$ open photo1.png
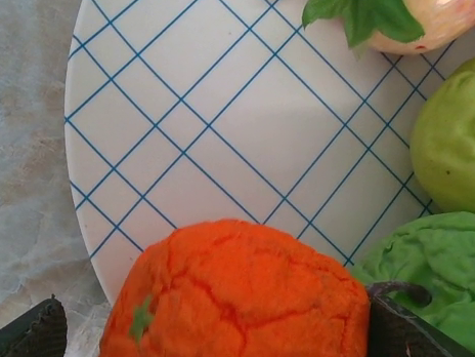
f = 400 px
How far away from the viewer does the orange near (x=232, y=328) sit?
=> 3.1 inches.
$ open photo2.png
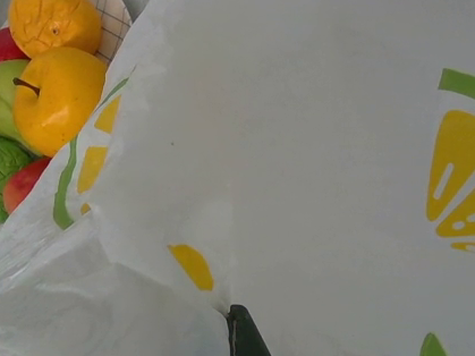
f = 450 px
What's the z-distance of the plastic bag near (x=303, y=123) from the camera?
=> 9.3 inches.
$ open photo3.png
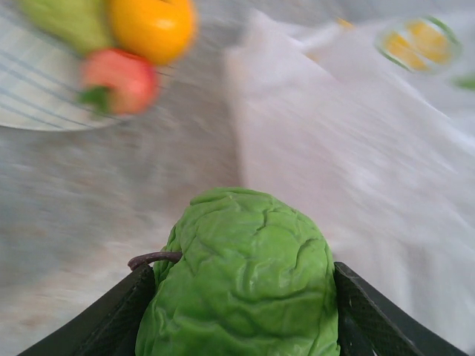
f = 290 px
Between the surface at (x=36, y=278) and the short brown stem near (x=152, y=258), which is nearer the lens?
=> The short brown stem near (x=152, y=258).
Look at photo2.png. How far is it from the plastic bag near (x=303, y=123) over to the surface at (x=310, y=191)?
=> 1.4 inches.
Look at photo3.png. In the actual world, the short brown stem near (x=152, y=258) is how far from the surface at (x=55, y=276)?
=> 6.1 inches.
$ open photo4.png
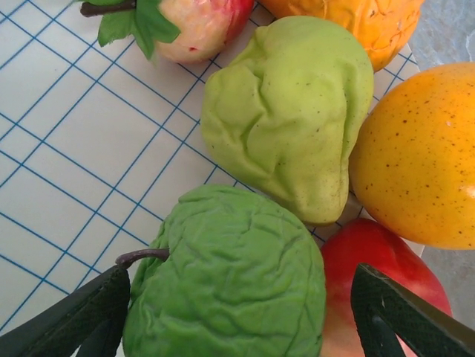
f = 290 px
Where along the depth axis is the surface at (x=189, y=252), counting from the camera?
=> 2.9 inches.
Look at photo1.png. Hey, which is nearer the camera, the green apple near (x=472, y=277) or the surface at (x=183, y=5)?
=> The green apple near (x=472, y=277).
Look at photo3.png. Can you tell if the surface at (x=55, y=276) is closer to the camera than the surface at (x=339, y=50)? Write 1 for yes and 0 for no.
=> 1
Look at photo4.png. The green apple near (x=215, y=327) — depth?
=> 2.6 inches.
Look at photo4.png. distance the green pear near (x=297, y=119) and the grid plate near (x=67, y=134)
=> 3.9 inches.
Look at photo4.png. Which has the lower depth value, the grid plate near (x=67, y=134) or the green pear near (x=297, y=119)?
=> The green pear.
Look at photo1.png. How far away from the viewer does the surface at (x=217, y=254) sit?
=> 3.6 inches.
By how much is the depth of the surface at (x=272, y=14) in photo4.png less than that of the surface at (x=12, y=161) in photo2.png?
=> 7.0 inches.
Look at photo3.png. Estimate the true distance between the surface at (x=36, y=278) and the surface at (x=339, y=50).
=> 12.0 inches.
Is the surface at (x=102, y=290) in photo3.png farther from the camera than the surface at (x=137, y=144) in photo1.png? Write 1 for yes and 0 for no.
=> 1
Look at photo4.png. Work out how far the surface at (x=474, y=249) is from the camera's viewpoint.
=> 4.4 inches.
